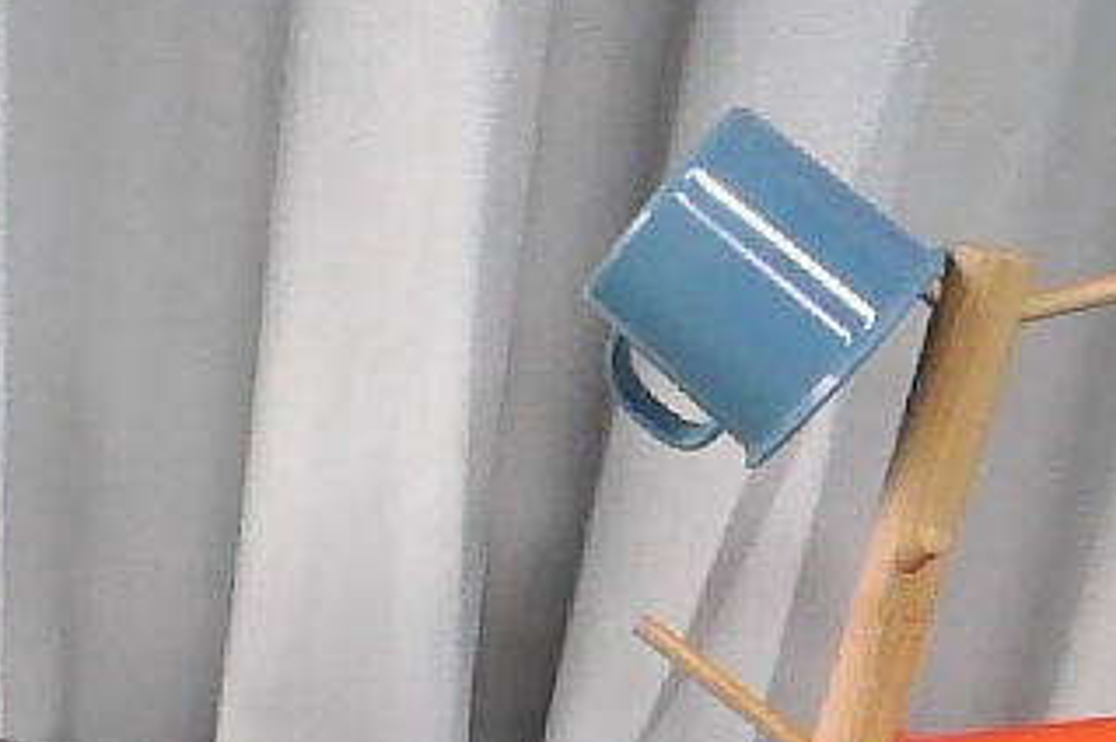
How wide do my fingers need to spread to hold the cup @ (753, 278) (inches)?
Roughly 2.6 inches.

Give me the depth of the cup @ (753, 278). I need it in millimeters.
I'd say 430 millimeters.

